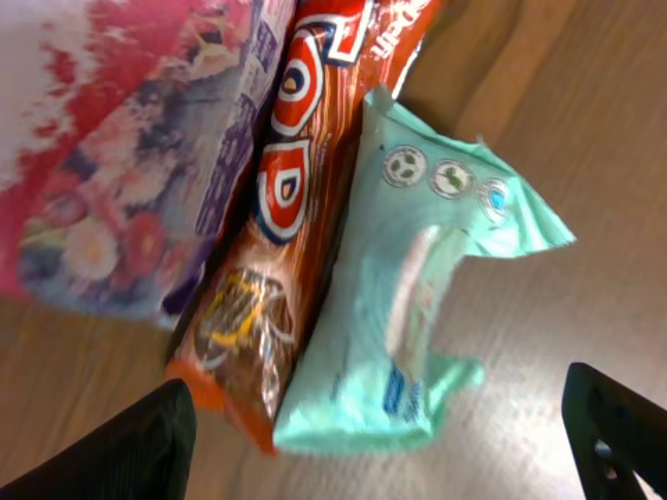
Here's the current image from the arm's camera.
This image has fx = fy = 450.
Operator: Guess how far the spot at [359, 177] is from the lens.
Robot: 142 millimeters
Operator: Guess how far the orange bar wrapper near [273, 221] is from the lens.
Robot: 142 millimeters
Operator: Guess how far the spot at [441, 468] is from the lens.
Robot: 188 millimeters
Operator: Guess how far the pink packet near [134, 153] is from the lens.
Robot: 110 millimeters
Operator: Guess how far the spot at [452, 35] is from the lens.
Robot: 167 millimeters
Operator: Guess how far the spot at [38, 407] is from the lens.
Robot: 174 millimeters
